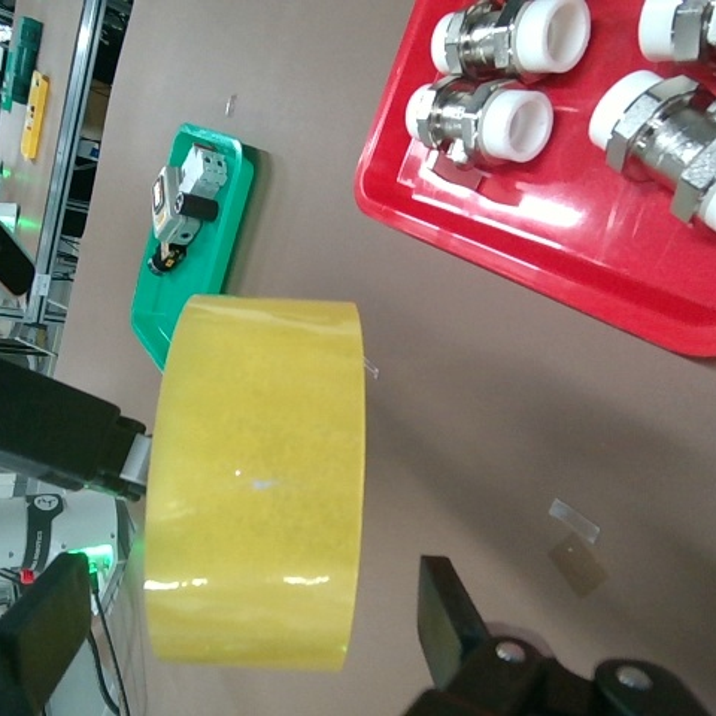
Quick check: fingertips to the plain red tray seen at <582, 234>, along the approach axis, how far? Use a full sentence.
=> Along the tool axis, the plain red tray seen at <582, 234> sits beyond the tool tip by 19.3 cm.
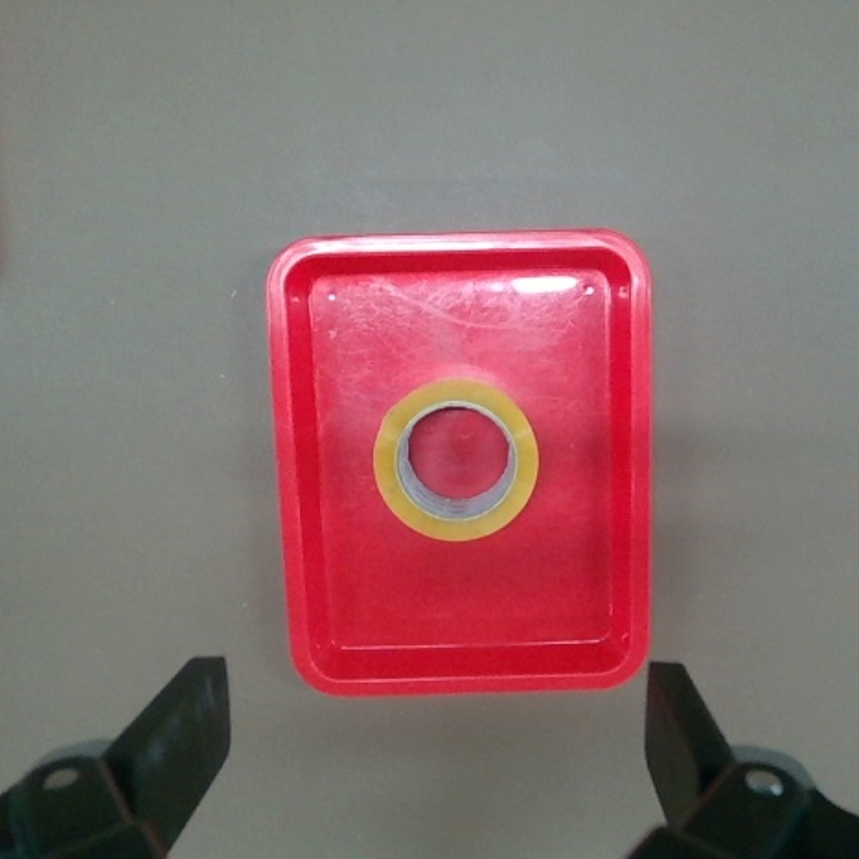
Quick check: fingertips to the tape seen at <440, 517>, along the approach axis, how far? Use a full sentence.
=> Along the tool axis, the tape seen at <440, 517> sits beyond the tool tip by 32.0 cm.
